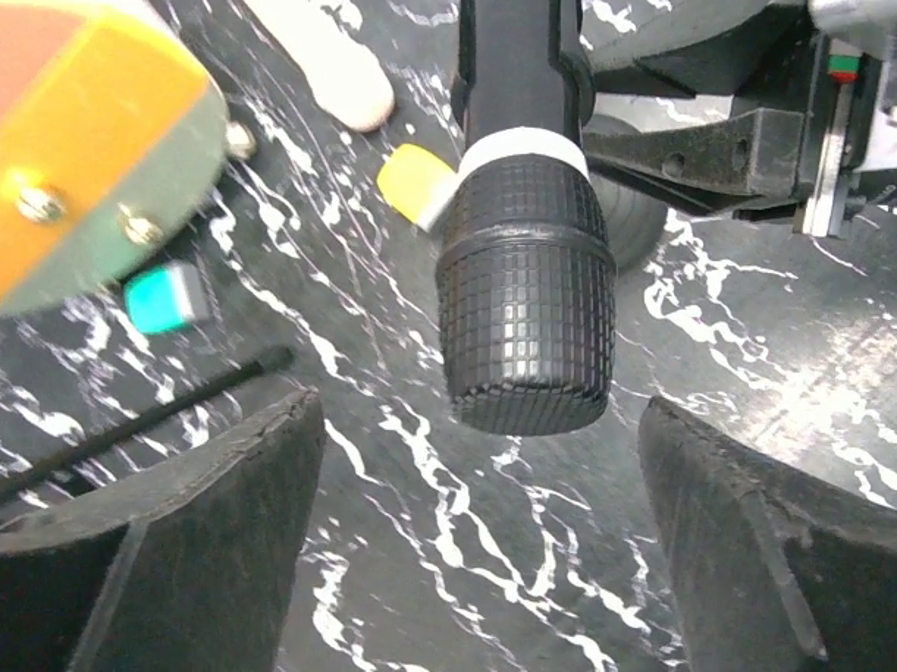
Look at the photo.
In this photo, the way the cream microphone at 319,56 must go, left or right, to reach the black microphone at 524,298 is right.
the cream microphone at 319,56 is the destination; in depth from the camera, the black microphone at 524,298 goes farther
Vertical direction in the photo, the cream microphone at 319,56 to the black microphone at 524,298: down.
